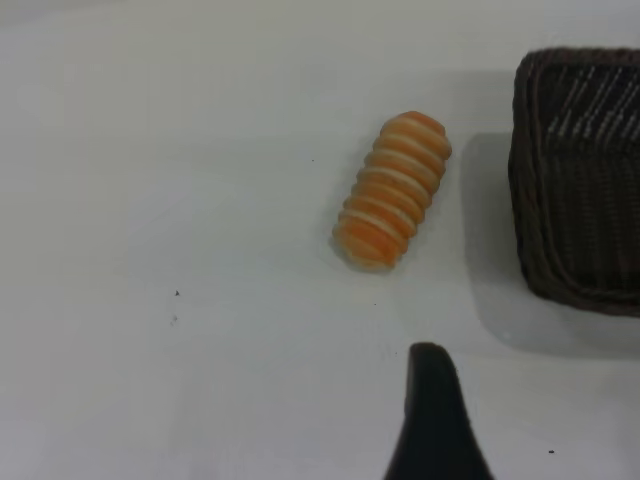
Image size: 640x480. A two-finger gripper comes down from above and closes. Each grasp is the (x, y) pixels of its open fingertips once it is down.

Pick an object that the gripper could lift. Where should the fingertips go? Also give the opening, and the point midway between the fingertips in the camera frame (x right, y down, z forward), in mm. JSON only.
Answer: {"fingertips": [[346, 173], [441, 212]], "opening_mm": 85, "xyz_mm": [56, -46, 512]}

